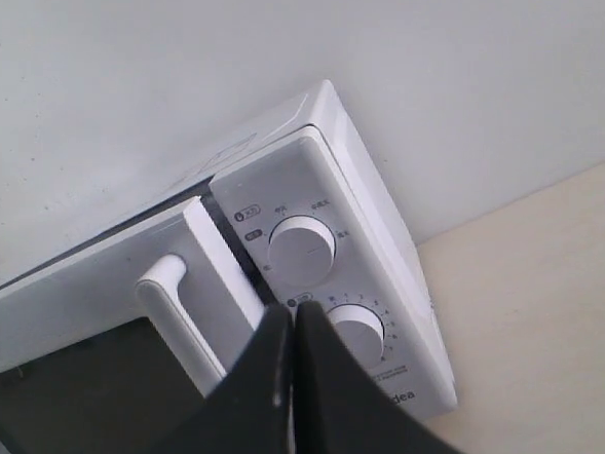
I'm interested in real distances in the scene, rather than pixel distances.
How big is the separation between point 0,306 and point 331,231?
25.9 cm

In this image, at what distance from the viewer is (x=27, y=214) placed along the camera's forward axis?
732mm

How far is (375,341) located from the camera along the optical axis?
35.0 centimetres

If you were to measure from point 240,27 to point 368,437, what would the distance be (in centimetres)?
59.4

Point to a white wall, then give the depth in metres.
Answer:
(278, 62), 0.606 metres

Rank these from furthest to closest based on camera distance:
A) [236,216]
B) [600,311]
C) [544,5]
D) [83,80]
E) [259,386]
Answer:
1. [83,80]
2. [544,5]
3. [600,311]
4. [236,216]
5. [259,386]

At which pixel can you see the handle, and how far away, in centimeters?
[179,329], 29.1 centimeters

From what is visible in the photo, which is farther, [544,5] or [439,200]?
[439,200]

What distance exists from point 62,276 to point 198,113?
33.1cm

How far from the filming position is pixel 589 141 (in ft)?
2.020

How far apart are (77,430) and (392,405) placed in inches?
17.65

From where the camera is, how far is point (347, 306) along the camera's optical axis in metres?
0.357

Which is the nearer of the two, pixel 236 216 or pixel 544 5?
pixel 236 216

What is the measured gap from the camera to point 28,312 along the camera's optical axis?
15.19 inches

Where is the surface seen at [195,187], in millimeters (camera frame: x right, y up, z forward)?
(-77, 29, 365)

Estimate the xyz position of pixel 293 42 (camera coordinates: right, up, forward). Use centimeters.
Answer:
(-1.1, 22.0, 59.5)

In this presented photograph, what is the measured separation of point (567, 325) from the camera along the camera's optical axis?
42.8cm

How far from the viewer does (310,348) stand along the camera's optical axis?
94 mm

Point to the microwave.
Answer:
(380,246)

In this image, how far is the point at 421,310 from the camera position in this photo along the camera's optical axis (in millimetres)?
404
